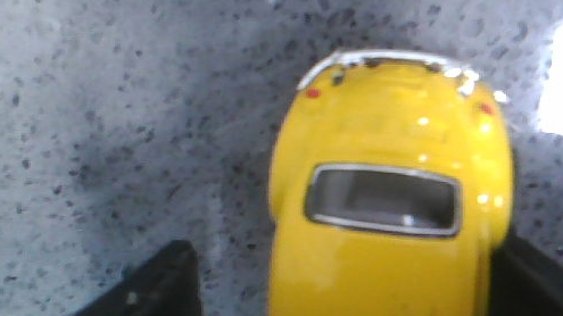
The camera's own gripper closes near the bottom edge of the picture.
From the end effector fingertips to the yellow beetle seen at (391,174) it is 44 mm.
